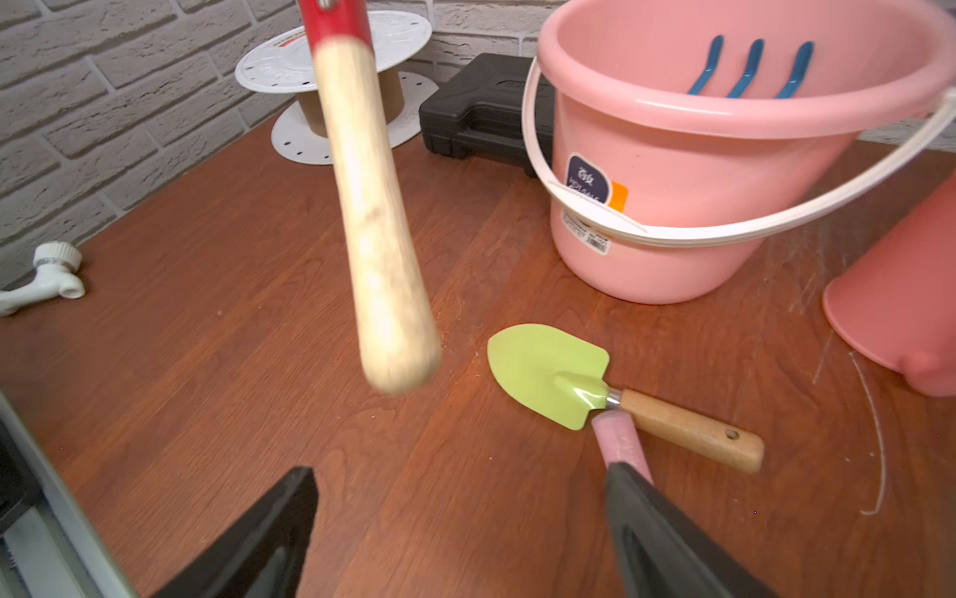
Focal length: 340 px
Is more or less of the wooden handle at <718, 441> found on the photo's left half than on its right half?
Less
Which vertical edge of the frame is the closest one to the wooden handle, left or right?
Right
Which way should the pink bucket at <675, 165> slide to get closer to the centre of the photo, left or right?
Left
